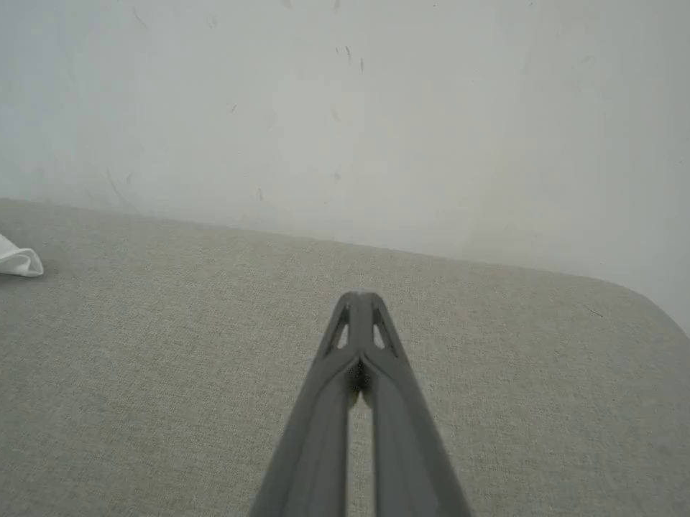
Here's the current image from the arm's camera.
(1) Farther one, the point at (269, 383) or the point at (330, 100)?
Solution: I'd go with the point at (330, 100).
(2) The point at (152, 117) and the point at (83, 402): which of them is farther from the lens?
Solution: Farther: the point at (152, 117)
(3) Please verify whether the lens is less than 0.4 m from the point at (260, 297).
Solution: Yes.
(4) quick check: the point at (155, 60) or the point at (416, 313) closer to cam?
Solution: It's the point at (416, 313).
